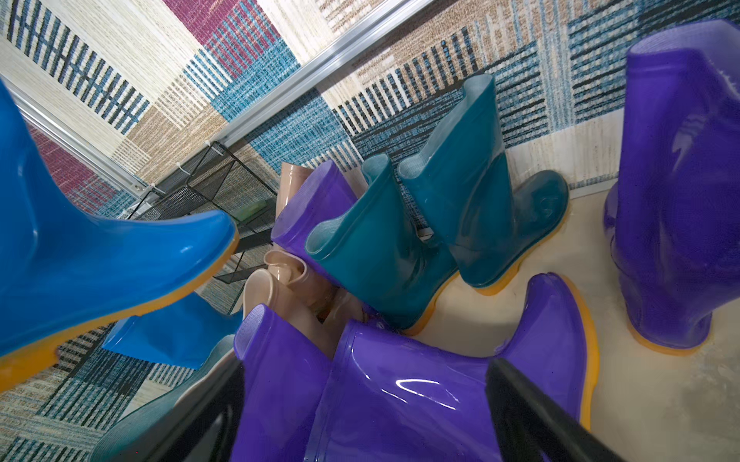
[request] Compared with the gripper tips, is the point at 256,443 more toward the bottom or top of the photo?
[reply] bottom
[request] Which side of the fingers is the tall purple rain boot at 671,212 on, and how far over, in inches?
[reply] 9.3 to the right
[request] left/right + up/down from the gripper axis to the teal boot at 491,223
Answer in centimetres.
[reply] 17.7 to the right, 7.2 down
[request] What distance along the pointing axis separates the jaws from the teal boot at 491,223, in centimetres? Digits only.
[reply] 27.3
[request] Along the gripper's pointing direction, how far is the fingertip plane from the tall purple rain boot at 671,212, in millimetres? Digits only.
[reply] 125
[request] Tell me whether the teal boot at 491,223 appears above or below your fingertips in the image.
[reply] above
